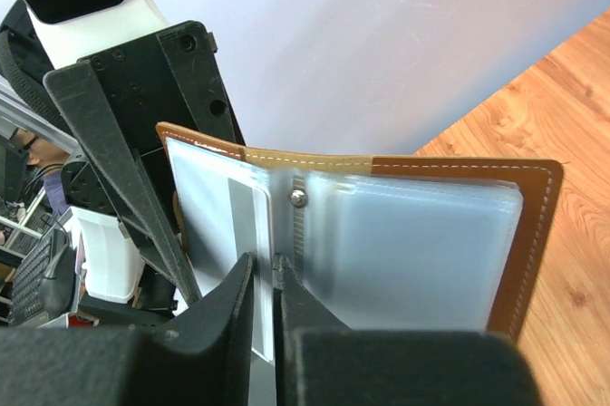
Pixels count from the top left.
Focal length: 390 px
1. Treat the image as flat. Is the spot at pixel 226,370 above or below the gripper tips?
below
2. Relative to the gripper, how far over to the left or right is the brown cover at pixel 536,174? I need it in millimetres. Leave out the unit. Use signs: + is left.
-74
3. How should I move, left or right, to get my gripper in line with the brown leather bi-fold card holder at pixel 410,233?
right
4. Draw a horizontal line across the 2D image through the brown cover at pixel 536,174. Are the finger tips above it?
no
